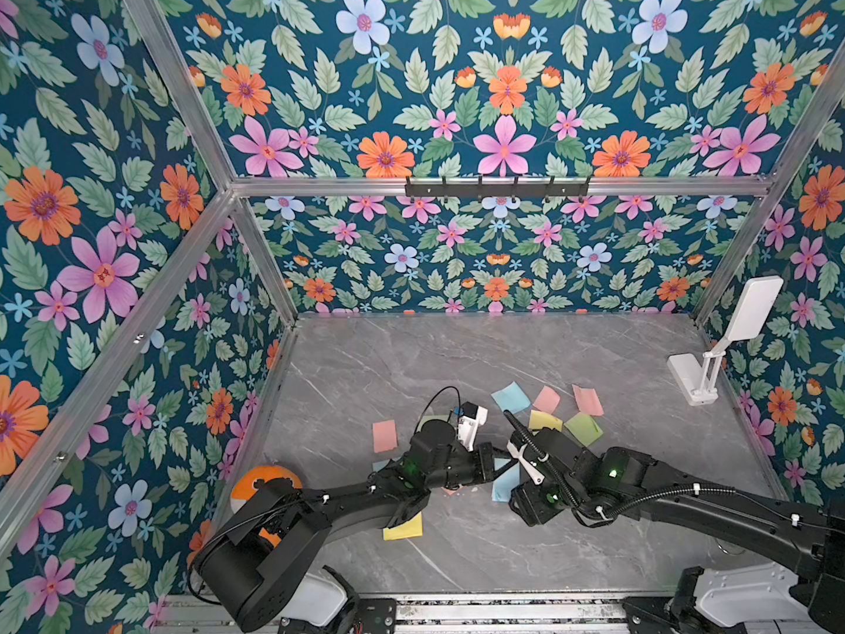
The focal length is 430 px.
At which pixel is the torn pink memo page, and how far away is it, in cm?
(546, 400), 104.8 cm
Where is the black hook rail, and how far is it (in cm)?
(444, 190), 93.5 cm
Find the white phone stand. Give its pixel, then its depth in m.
(696, 378), 1.020 m
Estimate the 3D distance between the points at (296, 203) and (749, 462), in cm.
118.6
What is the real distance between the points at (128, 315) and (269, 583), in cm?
53.1
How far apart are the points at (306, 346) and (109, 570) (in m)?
0.628
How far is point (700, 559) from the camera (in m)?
0.821
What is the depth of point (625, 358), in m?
1.135
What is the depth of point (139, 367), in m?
0.730
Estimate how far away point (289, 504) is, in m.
0.472
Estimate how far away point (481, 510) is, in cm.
88.2
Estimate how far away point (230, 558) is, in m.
0.446
